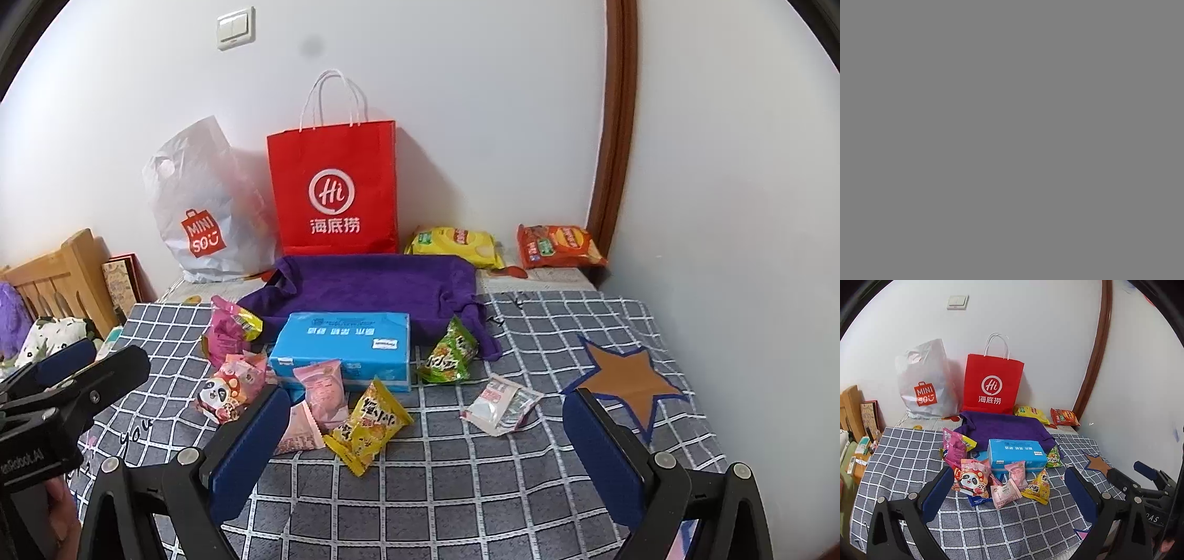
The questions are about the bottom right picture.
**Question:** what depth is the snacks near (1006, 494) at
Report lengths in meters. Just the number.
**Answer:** 0.264

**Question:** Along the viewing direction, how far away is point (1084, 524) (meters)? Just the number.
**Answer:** 0.231

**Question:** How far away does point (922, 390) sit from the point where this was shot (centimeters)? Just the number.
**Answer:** 41.6

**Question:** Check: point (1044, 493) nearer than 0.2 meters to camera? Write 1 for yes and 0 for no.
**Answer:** 0

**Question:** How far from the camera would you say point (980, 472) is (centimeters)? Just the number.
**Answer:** 26.6

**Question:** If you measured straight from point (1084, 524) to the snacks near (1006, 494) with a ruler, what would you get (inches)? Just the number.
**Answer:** 8.9

